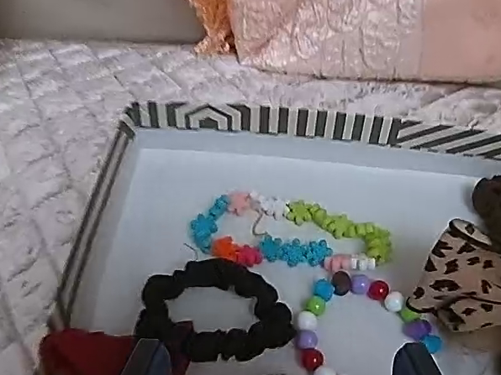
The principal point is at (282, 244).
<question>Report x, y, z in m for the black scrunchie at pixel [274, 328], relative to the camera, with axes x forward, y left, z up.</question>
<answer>(0.219, 0.002, -0.041)</answer>
